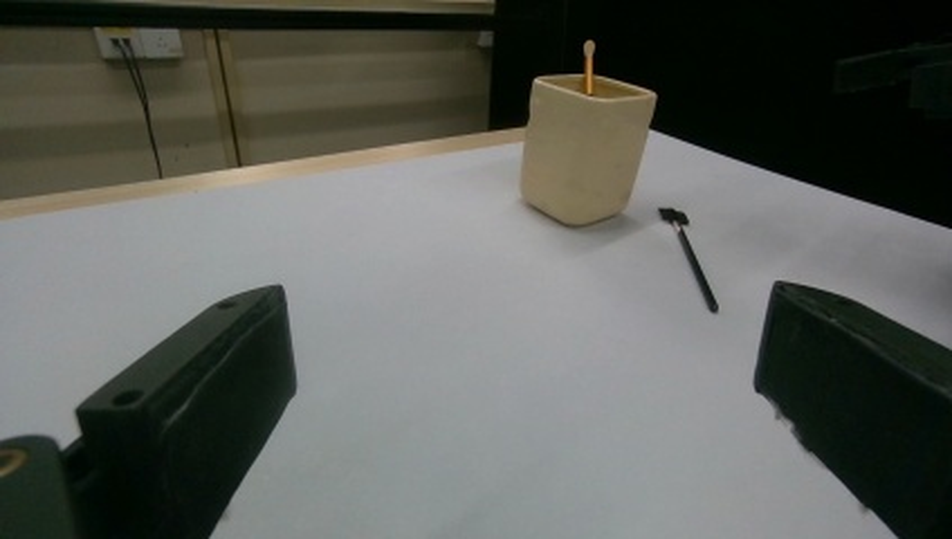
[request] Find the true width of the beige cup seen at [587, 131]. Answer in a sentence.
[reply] The real width of the beige cup seen at [587, 131] is roughly 10 centimetres.
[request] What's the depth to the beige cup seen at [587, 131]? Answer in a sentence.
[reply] Looking through the camera, the beige cup seen at [587, 131] is about 38 centimetres away.
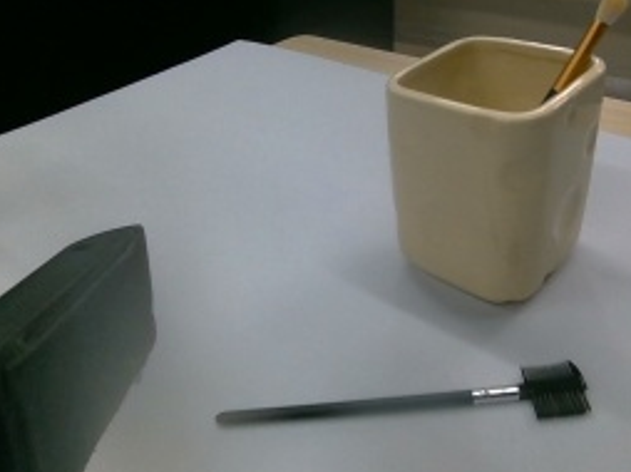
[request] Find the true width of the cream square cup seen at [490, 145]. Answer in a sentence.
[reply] The real width of the cream square cup seen at [490, 145] is roughly 10 centimetres.
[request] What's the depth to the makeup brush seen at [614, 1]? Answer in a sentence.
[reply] Looking through the camera, the makeup brush seen at [614, 1] is about 24 centimetres away.
